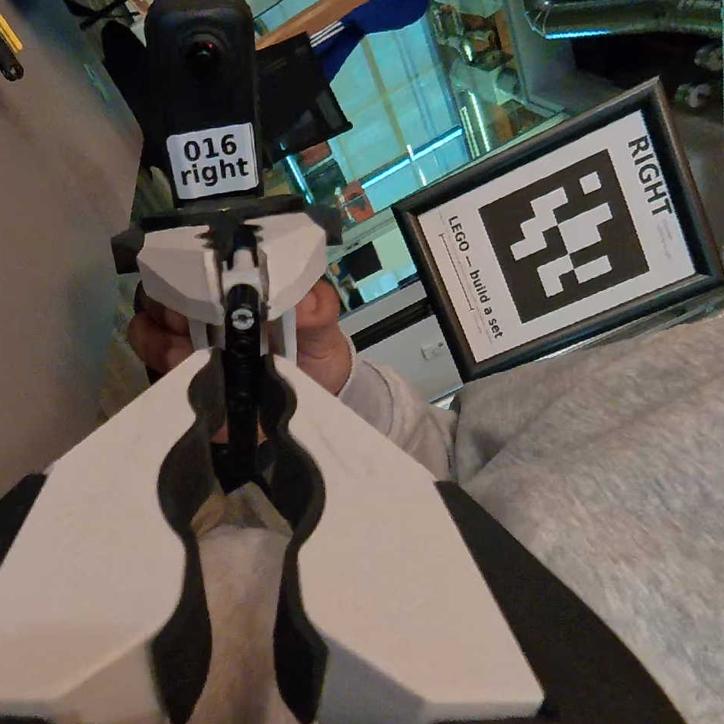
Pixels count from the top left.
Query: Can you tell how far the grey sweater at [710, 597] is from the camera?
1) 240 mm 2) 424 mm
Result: 1
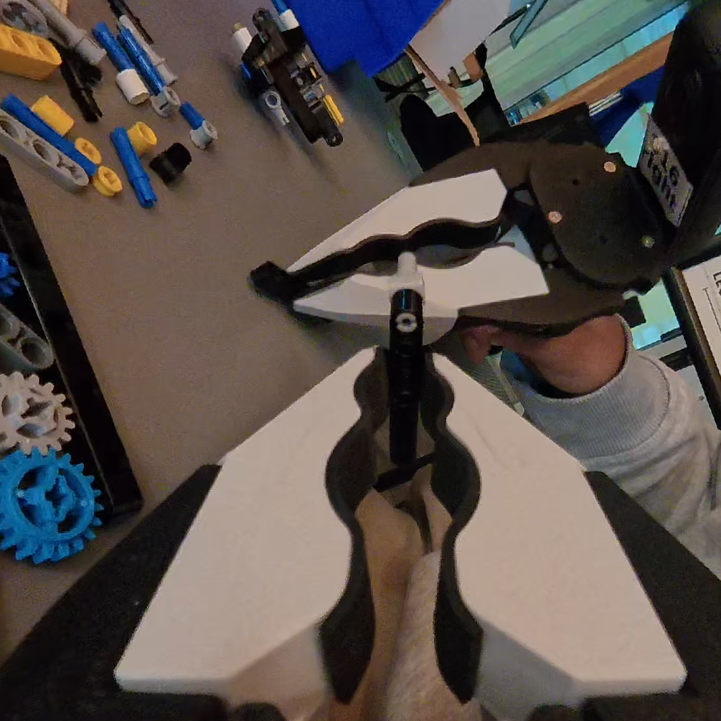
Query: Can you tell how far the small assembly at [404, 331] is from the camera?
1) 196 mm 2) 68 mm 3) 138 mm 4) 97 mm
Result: 3
